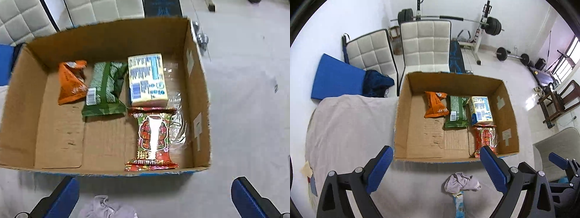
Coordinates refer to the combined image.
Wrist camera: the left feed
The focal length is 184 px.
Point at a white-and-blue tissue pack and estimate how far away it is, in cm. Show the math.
Position in the image: (147, 80)
Endpoints: (129, 83), (164, 80)
Span in the image = √((164 - 129)² + (83 - 80)²) = 35 px
Physical span ≈ 5.8 cm
Distance = focal length × physical span / span in the image = 184 × 5.8 / 35 = 30.5 cm
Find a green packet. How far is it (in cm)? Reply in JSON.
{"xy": [104, 87], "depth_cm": 29.9}
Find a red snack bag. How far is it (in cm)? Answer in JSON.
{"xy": [153, 138], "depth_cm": 28.0}
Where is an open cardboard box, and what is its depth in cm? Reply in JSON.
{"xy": [14, 99], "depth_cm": 25.6}
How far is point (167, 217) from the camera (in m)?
0.274
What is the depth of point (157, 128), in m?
0.285
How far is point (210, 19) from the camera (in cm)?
133.4
